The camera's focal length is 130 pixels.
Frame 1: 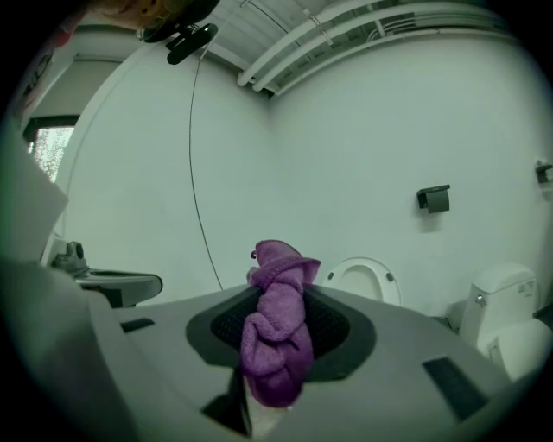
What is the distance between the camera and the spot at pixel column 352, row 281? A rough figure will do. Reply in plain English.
523 millimetres, roughly.
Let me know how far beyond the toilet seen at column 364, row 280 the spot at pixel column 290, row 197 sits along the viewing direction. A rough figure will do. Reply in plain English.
It's 635 millimetres deeper.
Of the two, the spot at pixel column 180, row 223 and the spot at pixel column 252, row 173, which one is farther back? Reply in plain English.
My answer is the spot at pixel column 252, row 173.
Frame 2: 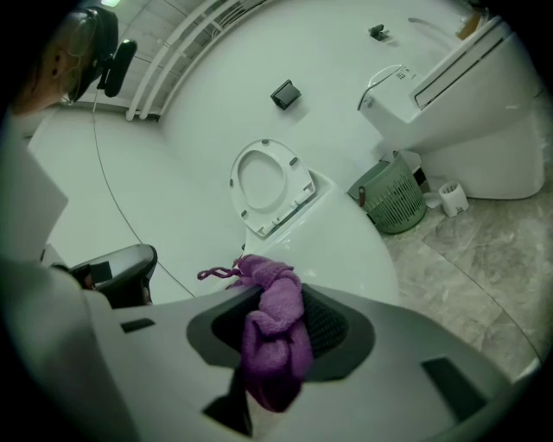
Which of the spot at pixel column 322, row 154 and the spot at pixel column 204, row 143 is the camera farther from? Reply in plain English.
I think the spot at pixel column 204, row 143.
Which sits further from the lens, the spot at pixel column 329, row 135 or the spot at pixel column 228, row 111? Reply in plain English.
The spot at pixel column 228, row 111 lies farther out.
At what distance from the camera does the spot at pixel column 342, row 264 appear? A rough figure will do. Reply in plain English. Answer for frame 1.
Depth: 552 millimetres.
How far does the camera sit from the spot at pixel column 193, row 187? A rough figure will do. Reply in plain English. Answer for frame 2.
About 1111 millimetres.
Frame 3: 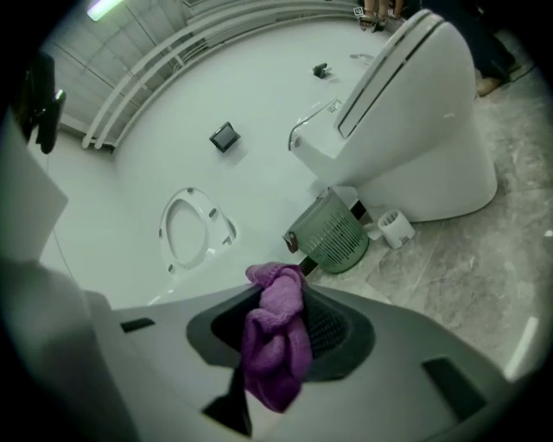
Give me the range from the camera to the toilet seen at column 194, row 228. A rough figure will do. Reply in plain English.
About 481 millimetres from the camera.
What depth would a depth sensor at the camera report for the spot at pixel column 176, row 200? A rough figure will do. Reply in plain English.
Around 505 millimetres.
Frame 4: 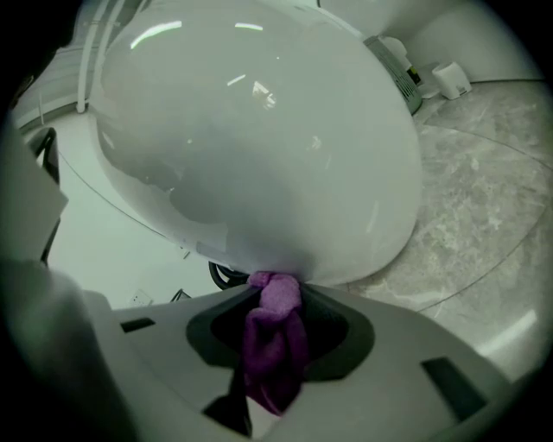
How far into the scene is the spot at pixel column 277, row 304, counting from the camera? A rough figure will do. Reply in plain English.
I'd say 86 millimetres.
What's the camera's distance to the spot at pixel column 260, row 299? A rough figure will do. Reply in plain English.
About 93 millimetres.
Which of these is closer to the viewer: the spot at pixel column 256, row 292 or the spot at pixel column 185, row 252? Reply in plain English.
The spot at pixel column 256, row 292 is nearer.
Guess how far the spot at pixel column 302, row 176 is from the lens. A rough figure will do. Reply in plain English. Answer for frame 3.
I'd estimate 810 millimetres.
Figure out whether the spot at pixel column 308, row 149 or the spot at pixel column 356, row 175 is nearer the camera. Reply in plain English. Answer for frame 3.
I'd say the spot at pixel column 356, row 175.
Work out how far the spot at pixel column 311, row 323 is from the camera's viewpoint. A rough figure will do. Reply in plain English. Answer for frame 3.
It's about 80 millimetres away.
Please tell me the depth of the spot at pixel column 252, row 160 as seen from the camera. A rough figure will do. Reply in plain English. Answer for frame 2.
Roughly 599 millimetres.
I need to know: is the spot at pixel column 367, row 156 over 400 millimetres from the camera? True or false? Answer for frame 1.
True
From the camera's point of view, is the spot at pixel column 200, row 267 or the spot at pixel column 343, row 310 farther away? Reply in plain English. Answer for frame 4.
the spot at pixel column 200, row 267
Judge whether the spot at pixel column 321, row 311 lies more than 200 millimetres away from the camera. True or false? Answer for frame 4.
False
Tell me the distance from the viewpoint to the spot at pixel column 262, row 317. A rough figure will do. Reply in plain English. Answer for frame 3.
It's about 77 millimetres away.
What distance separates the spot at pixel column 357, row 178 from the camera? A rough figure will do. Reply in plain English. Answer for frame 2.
The camera is 734 millimetres from the spot at pixel column 357, row 178.
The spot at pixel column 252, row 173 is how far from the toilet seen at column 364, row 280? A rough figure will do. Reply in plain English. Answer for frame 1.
I get 1015 millimetres.
